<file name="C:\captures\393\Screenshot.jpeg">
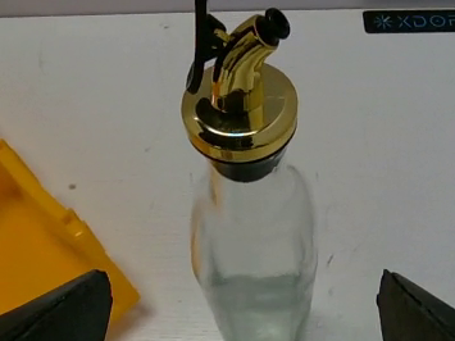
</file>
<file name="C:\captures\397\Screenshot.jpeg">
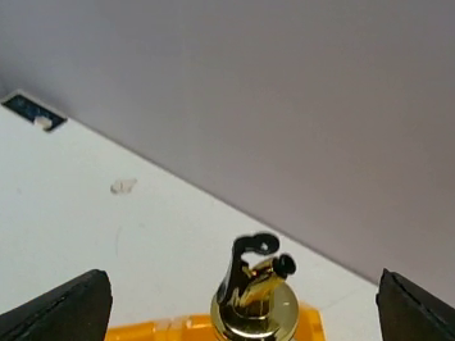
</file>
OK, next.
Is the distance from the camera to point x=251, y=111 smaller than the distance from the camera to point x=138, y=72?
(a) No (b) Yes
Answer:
(b)
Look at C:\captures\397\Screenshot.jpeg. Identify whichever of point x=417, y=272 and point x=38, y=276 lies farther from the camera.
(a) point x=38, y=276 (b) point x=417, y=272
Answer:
(a)
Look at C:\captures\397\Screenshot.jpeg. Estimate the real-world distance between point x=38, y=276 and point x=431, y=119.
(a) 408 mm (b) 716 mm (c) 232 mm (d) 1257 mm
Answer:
(a)
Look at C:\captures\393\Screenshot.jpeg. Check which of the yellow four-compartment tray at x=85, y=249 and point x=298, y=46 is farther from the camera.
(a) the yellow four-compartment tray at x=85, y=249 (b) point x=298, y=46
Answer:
(b)
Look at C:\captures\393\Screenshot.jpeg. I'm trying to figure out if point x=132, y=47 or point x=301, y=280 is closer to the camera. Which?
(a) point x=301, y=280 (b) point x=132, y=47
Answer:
(a)
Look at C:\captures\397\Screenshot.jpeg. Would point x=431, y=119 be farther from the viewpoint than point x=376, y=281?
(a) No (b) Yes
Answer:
(a)
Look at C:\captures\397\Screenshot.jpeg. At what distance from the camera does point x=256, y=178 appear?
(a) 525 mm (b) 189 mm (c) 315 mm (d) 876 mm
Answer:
(a)
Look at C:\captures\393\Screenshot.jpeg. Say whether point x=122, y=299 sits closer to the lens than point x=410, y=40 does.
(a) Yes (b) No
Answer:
(a)
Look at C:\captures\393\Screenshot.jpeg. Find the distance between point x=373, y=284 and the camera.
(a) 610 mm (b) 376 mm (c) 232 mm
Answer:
(b)
